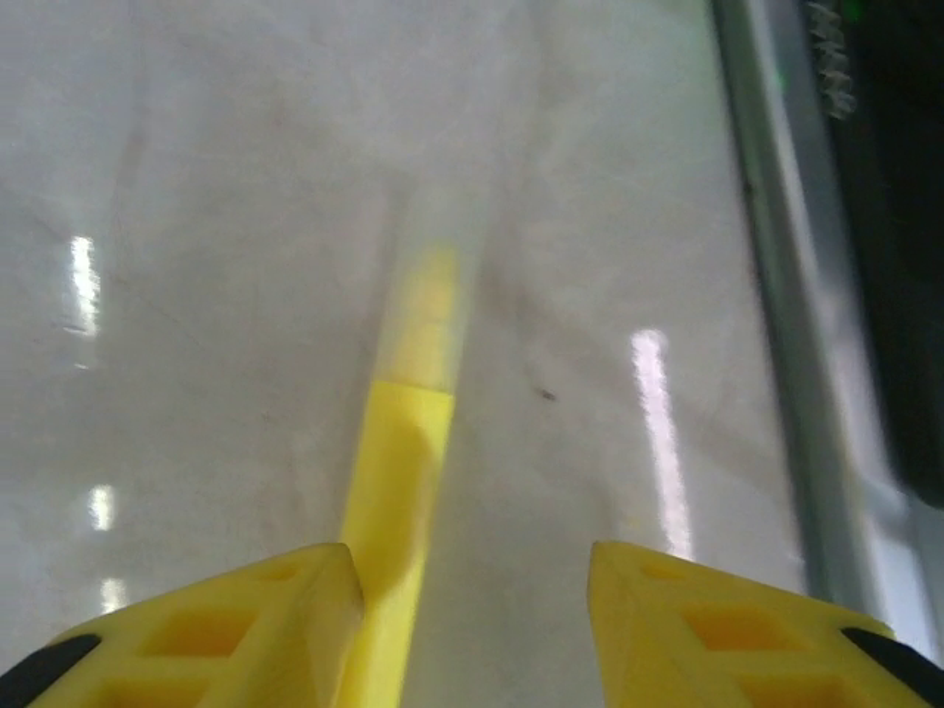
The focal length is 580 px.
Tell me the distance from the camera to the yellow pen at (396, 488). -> 10.2 centimetres
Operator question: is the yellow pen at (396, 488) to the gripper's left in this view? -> Yep
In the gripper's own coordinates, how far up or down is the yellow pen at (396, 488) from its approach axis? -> 0.6 centimetres up
